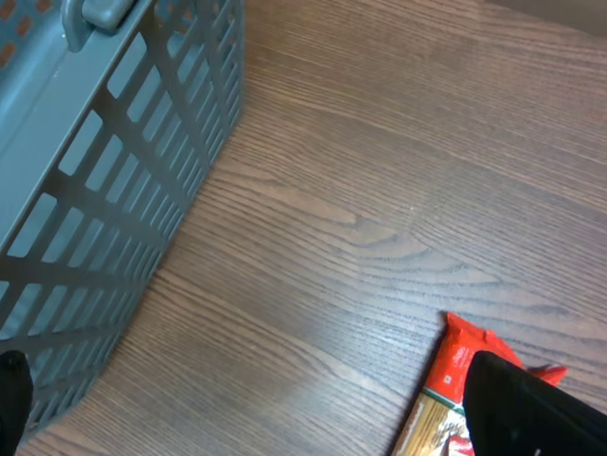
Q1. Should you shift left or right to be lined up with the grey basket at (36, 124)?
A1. left

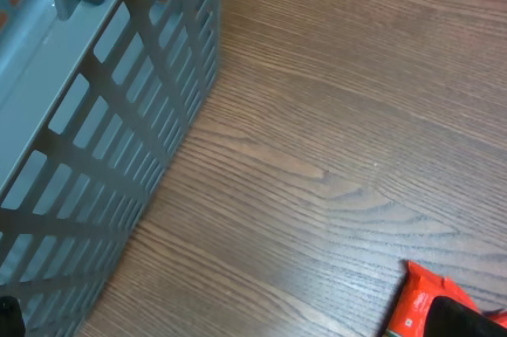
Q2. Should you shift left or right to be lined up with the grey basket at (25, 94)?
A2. left

